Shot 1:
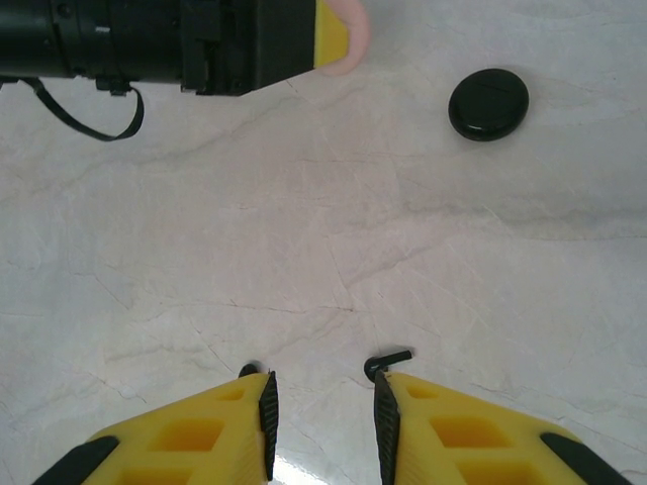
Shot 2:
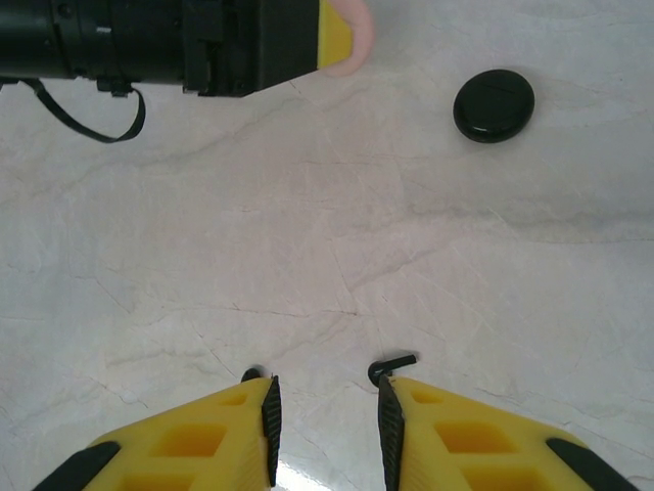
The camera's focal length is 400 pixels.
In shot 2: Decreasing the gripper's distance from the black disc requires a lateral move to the right.
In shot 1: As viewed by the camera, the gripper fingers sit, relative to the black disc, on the left.
